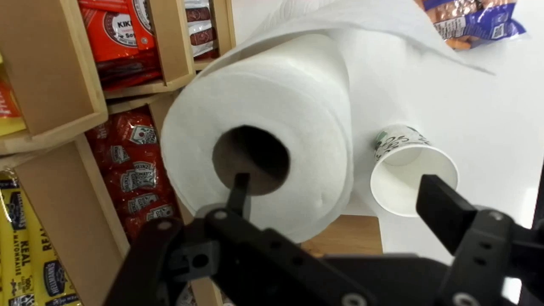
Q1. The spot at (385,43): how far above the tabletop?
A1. 0.0 cm

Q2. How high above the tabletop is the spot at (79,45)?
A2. 26.4 cm

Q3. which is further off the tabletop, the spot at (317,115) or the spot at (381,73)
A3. the spot at (317,115)

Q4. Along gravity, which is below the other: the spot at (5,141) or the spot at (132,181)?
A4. the spot at (132,181)

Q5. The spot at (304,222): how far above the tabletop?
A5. 28.5 cm

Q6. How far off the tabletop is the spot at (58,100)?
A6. 28.7 cm

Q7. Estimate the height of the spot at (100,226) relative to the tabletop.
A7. 26.9 cm

